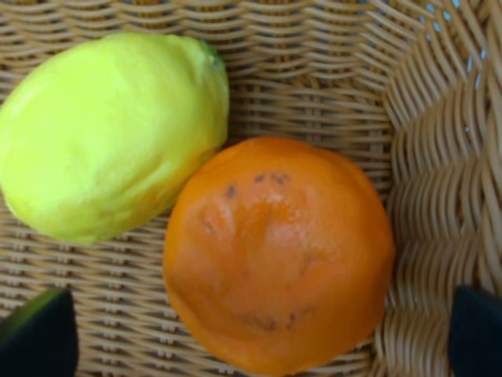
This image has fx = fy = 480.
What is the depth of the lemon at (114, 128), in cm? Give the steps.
True span ≈ 6.5 cm
Edges: (114, 34), (114, 236)
Apparent span = 236 - 34 = 202 px
Distance = focal length * true span / apparent span = 480 * 6.5 / 202 = 15.4 cm
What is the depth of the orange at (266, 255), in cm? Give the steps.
True span ≈ 6.7 cm
Edges: (166, 235), (390, 280)
Apparent span = sqrt((390 - 166)^2 + (280 - 235)^2) = 228 px
Distance = focal length * true span / apparent span = 480 * 6.7 / 228 = 14.1 cm
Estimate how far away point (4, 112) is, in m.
0.151
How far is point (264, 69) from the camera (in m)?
0.191
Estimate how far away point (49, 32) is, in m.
0.193
